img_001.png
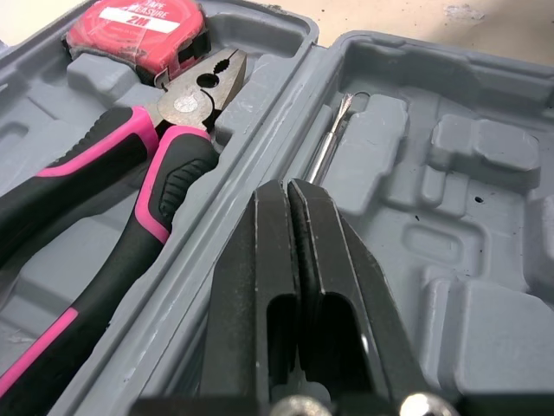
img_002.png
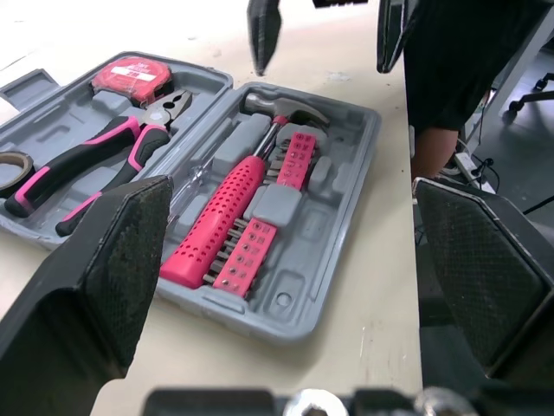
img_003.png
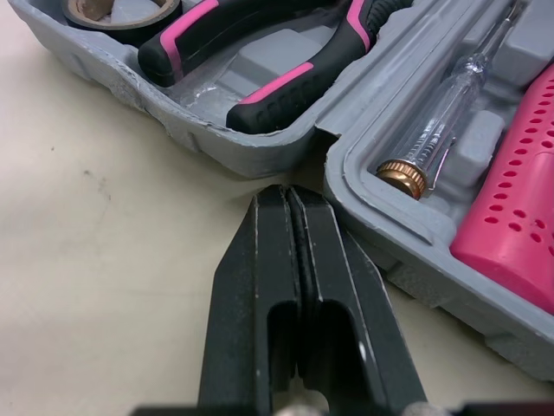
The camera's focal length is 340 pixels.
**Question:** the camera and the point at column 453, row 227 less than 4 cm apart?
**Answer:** Nope.

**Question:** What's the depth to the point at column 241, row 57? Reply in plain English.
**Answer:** I'd say 12.2 cm.

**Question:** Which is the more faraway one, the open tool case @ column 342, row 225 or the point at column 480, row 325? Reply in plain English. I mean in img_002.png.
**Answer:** The open tool case @ column 342, row 225 sits farther back.

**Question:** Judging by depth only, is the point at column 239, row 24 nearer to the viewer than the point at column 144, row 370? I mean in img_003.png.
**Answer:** Nope.

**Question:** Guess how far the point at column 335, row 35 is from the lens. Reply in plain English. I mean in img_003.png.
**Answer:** About 11.1 cm from the camera.

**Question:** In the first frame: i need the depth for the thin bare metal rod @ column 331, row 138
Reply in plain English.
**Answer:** About 12.8 cm.

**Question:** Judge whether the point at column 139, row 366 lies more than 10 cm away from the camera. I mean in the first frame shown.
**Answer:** Nope.

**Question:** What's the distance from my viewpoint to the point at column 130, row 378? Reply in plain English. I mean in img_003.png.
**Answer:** About 8.0 cm.

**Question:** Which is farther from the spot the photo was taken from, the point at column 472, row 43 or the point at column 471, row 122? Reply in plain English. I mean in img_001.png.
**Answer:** The point at column 472, row 43 is further.

